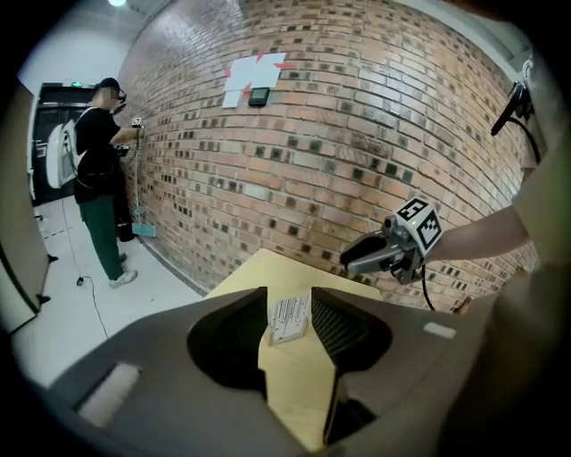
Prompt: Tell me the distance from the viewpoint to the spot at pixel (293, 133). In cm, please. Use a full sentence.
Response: The spot at pixel (293, 133) lies at roughly 47.1 centimeters from the camera.

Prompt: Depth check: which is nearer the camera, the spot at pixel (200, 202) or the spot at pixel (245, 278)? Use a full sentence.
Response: When the spot at pixel (200, 202) and the spot at pixel (245, 278) are compared by distance to the camera, the closer is the spot at pixel (245, 278).

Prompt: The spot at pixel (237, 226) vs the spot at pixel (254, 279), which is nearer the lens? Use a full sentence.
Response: Checking the spot at pixel (237, 226) against the spot at pixel (254, 279), the one with less depth is the spot at pixel (254, 279).

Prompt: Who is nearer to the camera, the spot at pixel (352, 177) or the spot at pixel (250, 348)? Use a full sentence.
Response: Of the spot at pixel (352, 177) and the spot at pixel (250, 348), the lower depth value goes to the spot at pixel (250, 348).

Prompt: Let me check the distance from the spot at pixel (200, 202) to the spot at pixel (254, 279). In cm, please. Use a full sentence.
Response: The distance separating the spot at pixel (200, 202) and the spot at pixel (254, 279) is roughly 57.1 centimeters.

